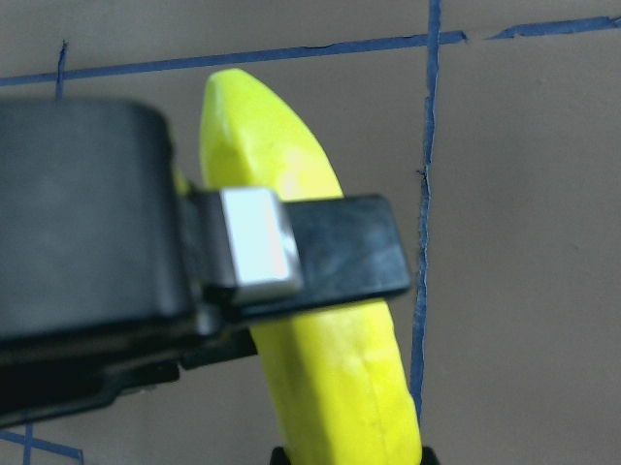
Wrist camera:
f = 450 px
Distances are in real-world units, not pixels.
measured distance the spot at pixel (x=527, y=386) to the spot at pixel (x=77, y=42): 54.8 cm
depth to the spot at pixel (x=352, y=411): 10.4 cm
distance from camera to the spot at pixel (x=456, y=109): 35.6 cm
